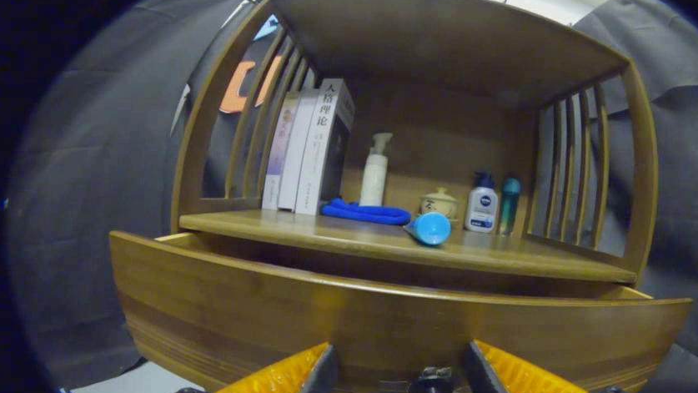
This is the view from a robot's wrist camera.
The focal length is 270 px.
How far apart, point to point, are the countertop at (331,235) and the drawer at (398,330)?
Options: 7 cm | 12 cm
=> 12 cm
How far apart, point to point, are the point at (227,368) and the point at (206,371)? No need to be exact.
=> 3 cm
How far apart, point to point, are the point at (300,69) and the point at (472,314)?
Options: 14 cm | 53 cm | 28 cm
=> 53 cm
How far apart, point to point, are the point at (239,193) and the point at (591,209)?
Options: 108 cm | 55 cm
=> 55 cm
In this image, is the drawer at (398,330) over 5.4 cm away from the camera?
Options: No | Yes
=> Yes
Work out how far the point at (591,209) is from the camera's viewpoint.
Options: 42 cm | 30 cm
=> 30 cm
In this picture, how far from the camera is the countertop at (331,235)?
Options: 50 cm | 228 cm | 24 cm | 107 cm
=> 24 cm
